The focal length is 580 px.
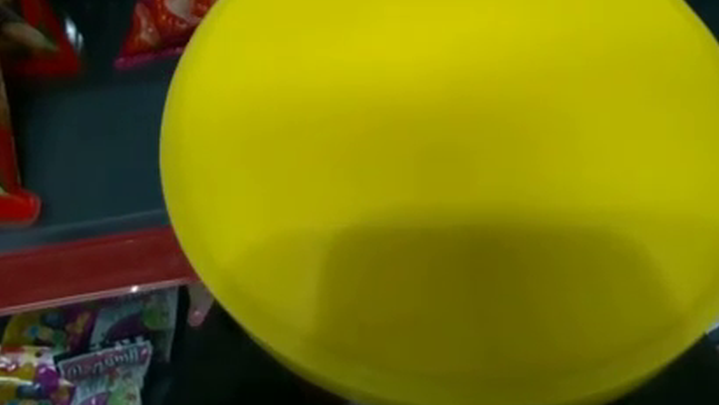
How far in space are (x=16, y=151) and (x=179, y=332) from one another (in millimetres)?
409

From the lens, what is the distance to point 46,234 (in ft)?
1.120

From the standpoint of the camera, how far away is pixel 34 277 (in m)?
0.343

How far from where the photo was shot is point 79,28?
18.80 inches

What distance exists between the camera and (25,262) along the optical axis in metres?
0.338

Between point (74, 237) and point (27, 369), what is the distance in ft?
1.607

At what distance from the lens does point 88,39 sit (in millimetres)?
471

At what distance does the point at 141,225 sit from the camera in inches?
13.35

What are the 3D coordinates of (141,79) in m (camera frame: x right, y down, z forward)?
(-0.166, -0.093, 0.438)

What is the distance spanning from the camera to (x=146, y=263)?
342 mm

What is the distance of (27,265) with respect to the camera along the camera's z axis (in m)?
0.339

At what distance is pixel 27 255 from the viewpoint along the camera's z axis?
337mm

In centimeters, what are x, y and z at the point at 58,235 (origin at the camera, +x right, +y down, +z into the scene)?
(-17.5, 2.0, 34.1)

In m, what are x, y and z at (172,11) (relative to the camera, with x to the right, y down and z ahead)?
(-0.137, -0.141, 0.422)
